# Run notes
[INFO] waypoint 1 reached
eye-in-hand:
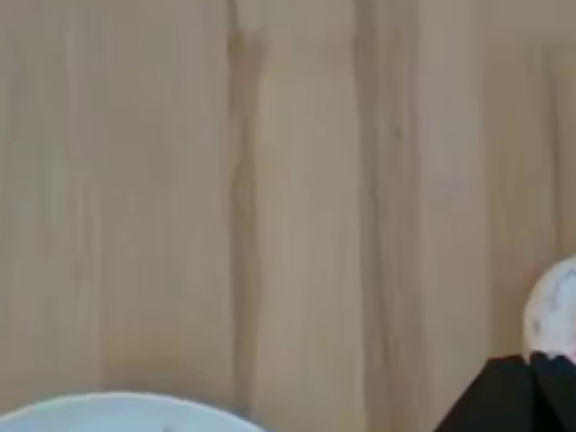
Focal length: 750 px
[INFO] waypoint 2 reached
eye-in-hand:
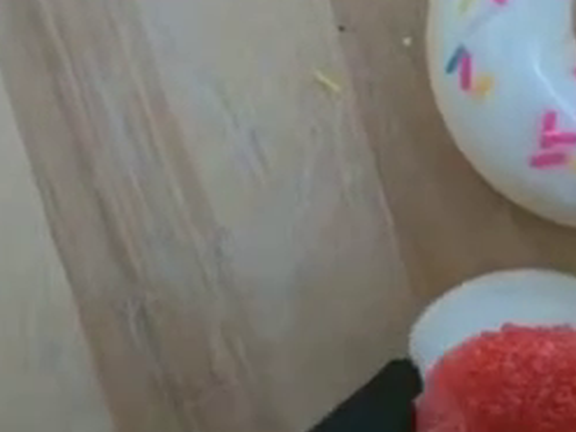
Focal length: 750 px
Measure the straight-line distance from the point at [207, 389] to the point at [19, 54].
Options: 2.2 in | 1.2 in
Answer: 2.2 in
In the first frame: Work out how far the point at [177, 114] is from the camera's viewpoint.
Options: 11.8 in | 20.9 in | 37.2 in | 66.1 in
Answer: 11.8 in
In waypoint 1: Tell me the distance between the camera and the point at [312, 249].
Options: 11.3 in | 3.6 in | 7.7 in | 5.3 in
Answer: 11.3 in
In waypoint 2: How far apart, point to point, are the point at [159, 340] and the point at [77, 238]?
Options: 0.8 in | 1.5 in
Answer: 0.8 in
